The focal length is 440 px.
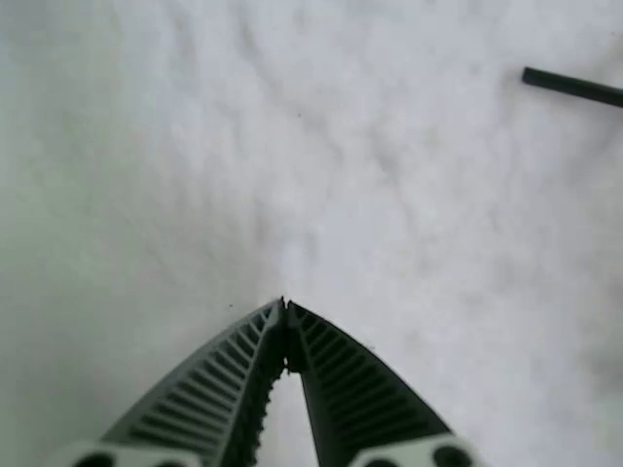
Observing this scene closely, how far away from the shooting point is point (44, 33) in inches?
5.49

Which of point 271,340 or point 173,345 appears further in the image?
point 173,345

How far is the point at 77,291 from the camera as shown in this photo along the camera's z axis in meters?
0.152

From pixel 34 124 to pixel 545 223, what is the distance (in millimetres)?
163

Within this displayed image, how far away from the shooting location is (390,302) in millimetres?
139

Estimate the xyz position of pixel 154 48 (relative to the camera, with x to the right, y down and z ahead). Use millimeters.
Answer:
(-48, -57, 136)

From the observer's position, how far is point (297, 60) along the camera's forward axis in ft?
0.429

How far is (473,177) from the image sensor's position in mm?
129

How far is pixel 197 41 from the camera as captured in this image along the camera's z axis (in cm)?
13.4

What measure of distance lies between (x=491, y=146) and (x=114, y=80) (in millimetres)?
117

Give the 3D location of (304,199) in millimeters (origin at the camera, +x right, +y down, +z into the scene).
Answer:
(-2, -11, 137)

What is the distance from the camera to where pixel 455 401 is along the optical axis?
0.141 meters

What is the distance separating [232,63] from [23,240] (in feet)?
0.308

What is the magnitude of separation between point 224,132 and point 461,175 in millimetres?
73

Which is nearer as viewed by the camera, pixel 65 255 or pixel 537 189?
pixel 537 189

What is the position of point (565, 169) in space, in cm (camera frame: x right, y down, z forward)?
(7.2, -1.8, 12.6)

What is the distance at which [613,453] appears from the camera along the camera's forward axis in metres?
0.137

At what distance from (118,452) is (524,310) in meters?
0.115

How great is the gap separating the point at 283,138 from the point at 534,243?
8.1 centimetres

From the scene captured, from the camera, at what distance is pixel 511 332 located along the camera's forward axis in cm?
13.5

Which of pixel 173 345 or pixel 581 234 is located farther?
pixel 173 345
